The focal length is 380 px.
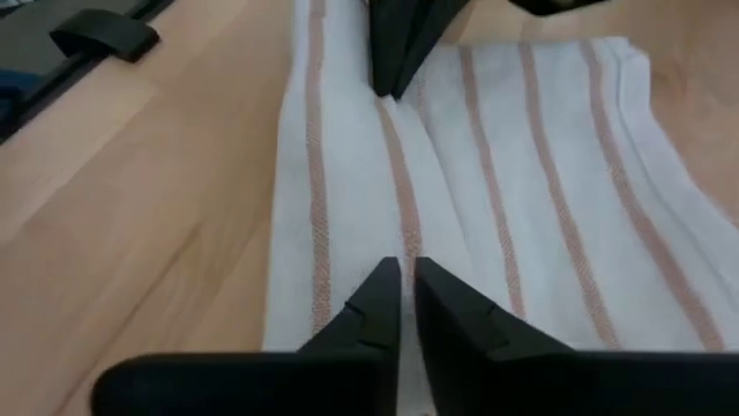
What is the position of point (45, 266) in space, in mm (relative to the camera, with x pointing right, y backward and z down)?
(-132, -150, 23)

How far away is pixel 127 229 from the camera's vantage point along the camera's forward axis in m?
0.16

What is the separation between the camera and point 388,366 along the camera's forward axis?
0.06 m

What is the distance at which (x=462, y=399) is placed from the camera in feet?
0.21

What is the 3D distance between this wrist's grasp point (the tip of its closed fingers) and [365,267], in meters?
0.03

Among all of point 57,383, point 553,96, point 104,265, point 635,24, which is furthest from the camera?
point 635,24

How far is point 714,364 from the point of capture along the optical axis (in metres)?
0.04

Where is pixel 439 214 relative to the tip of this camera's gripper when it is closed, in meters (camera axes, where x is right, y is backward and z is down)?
(0.017, -0.038, -0.017)

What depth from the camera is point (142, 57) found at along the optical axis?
21.7 centimetres

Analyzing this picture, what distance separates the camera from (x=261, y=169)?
0.591 feet

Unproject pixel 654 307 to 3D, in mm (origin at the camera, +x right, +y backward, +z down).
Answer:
(110, -144, 38)

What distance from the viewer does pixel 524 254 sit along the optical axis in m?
0.15

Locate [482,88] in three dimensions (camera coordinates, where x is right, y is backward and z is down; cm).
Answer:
(5.7, -19.1, -6.2)

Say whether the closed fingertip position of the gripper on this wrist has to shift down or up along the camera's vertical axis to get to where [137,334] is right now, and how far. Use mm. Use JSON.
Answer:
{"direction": "down", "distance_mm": 28}

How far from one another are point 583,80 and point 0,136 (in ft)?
0.97

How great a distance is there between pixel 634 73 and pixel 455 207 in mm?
131

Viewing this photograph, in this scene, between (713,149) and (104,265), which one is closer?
(104,265)

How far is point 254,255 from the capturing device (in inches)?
6.19

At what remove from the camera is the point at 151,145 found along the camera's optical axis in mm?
185

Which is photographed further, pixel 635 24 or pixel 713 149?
pixel 635 24

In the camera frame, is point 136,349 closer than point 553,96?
Yes

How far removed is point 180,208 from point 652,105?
0.26 m

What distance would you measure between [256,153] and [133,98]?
80 mm

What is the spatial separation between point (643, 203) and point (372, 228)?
0.401 ft

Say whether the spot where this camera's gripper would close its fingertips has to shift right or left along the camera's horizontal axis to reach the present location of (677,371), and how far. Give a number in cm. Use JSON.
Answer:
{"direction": "right", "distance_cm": 1.8}

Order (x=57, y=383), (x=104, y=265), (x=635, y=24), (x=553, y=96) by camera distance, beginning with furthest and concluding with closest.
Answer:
1. (x=635, y=24)
2. (x=553, y=96)
3. (x=104, y=265)
4. (x=57, y=383)

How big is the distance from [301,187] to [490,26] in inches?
7.21
